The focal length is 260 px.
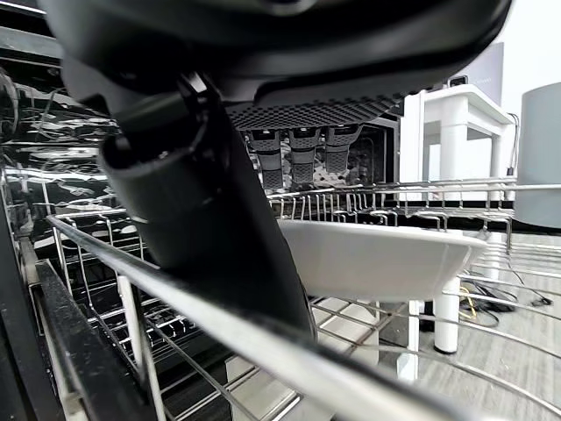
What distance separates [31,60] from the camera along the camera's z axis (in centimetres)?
16.3

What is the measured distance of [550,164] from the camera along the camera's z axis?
0.764 feet

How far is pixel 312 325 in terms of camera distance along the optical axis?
0.089 metres

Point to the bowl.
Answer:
(379, 255)

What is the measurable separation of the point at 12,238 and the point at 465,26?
217mm

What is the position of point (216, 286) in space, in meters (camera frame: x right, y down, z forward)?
(-0.015, 0.017, 0.065)

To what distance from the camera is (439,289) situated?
11.6 centimetres

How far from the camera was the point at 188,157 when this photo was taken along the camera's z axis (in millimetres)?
51

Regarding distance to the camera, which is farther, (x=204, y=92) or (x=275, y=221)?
(x=275, y=221)

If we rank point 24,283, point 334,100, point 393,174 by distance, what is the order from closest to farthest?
point 334,100 < point 24,283 < point 393,174

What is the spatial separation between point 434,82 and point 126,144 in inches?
2.50

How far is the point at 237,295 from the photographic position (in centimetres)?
6.6

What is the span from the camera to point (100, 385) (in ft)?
0.237

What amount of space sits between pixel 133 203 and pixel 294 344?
0.042 metres

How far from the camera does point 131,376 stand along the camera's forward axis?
0.255 feet

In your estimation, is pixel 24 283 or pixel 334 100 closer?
pixel 334 100

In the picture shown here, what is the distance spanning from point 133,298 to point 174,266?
0.027 m

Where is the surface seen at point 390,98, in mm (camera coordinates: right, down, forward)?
(26, -28, 62)
